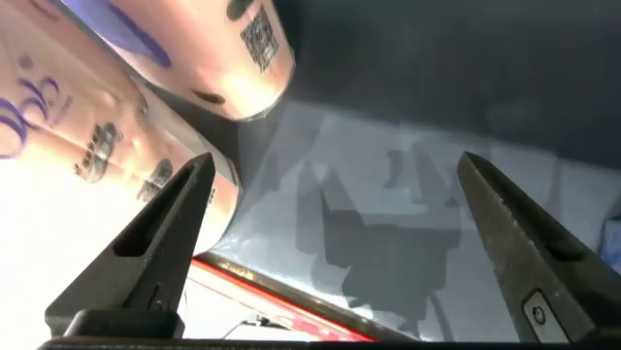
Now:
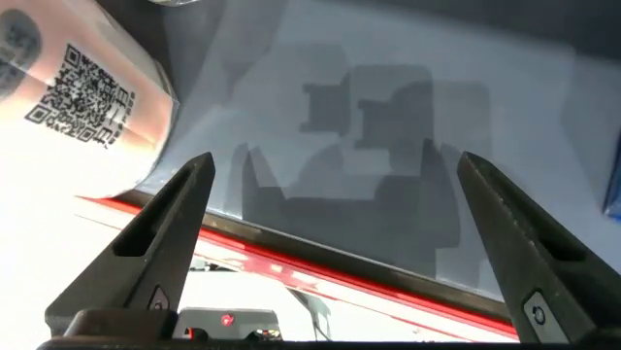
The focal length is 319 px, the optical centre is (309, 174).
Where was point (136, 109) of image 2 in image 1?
[215, 197]
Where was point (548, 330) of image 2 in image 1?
on the gripper
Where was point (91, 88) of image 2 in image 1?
hidden
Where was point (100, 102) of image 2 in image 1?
hidden
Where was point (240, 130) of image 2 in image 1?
[286, 210]
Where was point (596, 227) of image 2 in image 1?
hidden
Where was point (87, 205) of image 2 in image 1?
hidden
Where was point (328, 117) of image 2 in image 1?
[353, 201]
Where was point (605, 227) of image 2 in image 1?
hidden
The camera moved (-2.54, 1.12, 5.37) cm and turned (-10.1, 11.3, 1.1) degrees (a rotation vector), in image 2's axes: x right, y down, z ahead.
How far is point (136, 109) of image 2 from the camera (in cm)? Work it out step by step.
Match in image 1: (215, 197)
Lens distortion: small
Corrected for the turn = (215, 197) rotated by (10.1, -11.3, -1.1) degrees = (141, 143)
Shift in y = 143 - 109 = 34 px
Pixels from centre = 143 - 174 = -31 px
Depth = (focal length × move down - pixels from centre × move ahead) / shift = (319 × 1.12 - (-31) × 5.37) / 34 = (357.28 - (-166.47)) / 34 = 523.75 / 34 = 15.4 cm
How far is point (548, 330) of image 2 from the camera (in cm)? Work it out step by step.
Match in image 1: it moves with the camera, so can't triangulate
Depth by eye ≈ 7.3 cm
